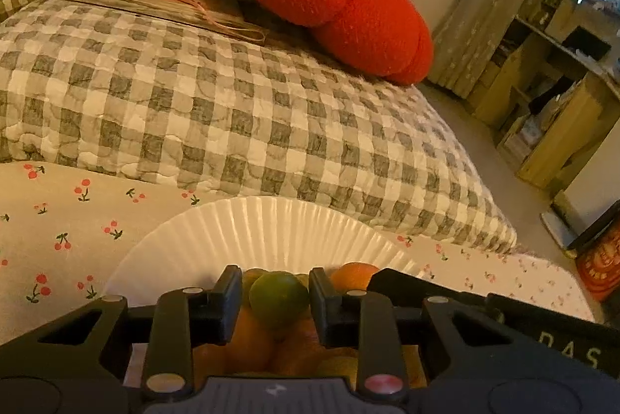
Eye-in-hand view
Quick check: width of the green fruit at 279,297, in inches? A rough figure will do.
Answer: ~1 inch
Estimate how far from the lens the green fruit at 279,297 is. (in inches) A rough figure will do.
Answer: ~7 inches
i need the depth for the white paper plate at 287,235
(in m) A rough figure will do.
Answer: ~0.22 meters
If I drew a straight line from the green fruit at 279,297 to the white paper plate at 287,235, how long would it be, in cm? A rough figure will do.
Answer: ~6 centimeters
